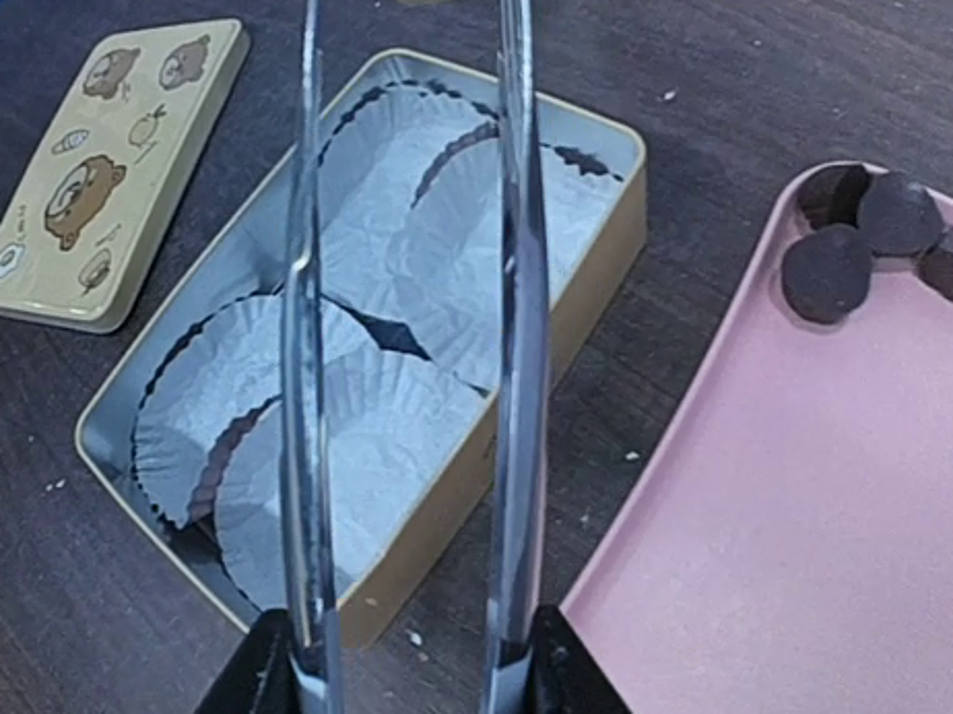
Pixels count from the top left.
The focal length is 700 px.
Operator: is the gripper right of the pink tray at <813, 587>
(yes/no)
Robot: no
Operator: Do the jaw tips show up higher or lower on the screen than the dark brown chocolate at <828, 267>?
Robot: lower
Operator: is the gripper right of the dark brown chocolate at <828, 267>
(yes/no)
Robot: no
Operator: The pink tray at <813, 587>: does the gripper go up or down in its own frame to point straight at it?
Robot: down
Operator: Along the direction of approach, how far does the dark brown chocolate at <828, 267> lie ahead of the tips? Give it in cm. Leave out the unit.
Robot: 11.9
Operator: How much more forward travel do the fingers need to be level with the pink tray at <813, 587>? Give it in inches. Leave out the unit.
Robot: 2.1
